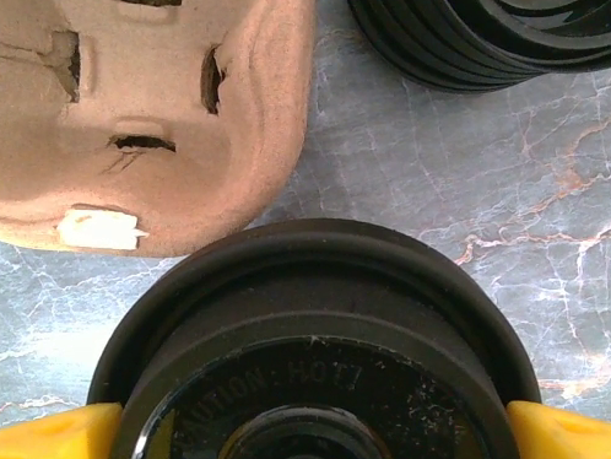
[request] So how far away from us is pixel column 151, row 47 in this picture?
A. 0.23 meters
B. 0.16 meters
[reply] B
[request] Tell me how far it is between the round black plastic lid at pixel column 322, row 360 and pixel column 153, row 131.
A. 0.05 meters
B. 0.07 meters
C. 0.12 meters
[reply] C
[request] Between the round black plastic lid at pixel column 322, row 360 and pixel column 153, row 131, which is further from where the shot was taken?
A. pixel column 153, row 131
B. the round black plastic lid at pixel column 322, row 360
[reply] A
